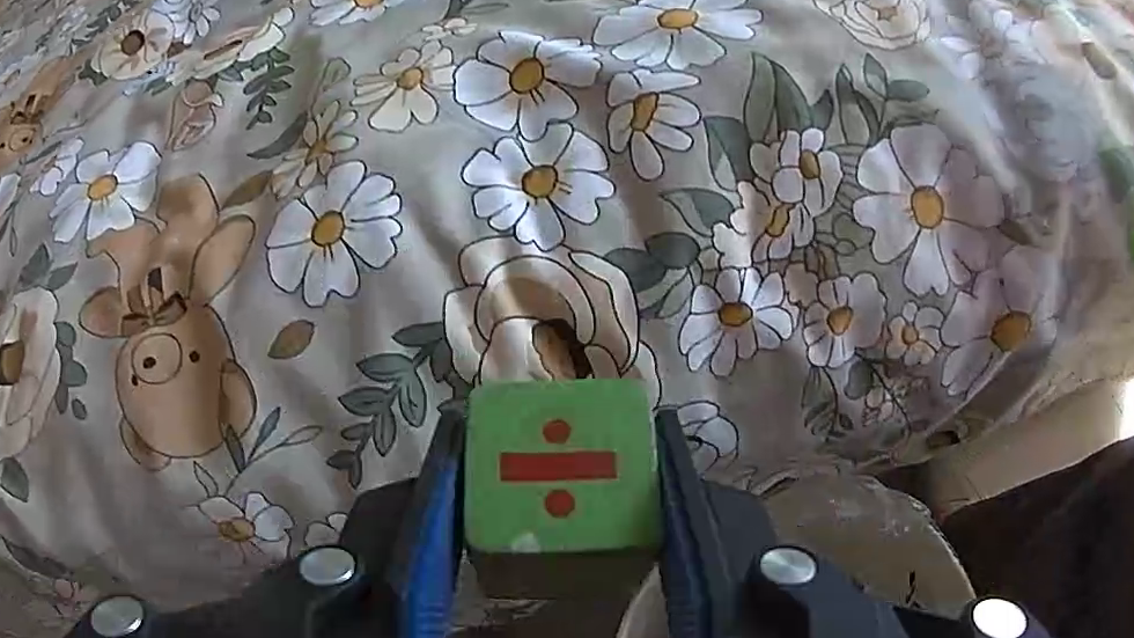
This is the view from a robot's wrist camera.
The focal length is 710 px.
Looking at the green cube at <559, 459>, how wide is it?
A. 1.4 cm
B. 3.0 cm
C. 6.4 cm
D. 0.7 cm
B. 3.0 cm
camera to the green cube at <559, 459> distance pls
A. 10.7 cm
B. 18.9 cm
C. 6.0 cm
A. 10.7 cm
